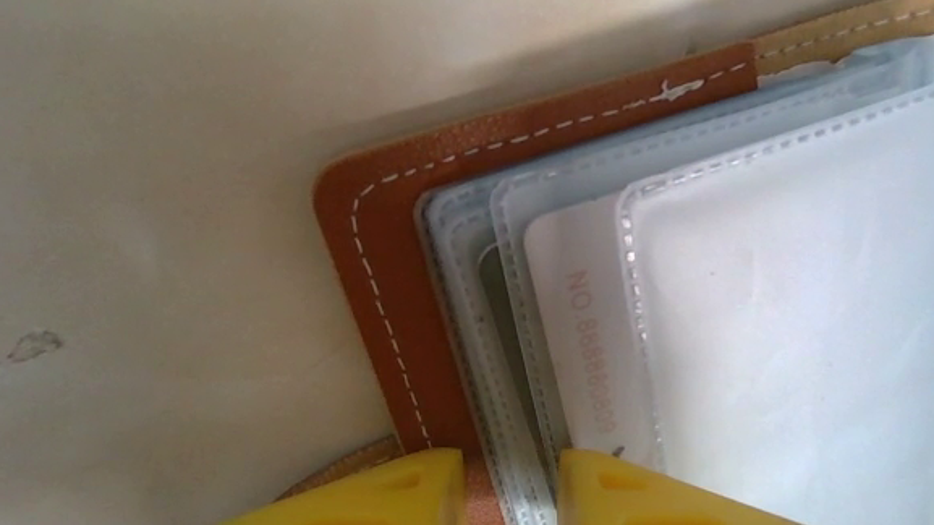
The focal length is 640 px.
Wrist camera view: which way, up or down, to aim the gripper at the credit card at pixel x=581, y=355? Up
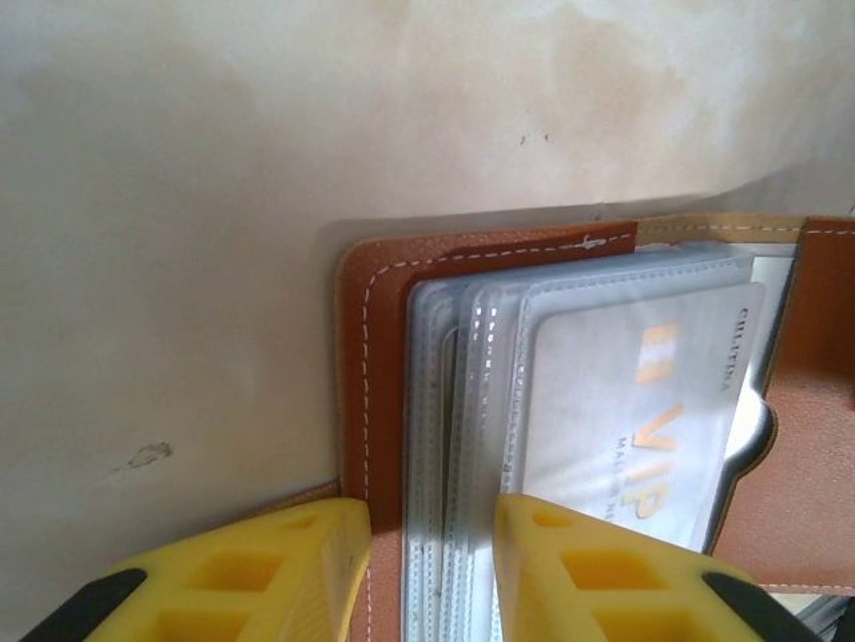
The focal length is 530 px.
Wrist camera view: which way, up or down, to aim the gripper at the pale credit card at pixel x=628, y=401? Up
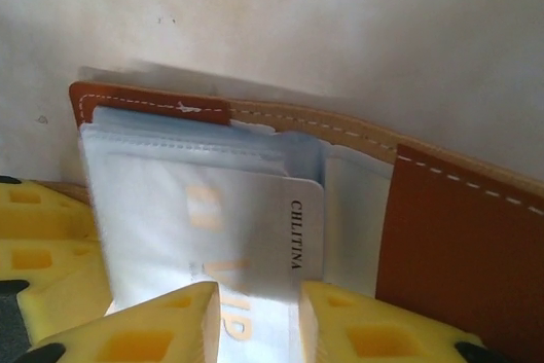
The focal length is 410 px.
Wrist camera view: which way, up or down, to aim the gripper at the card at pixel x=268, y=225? Up
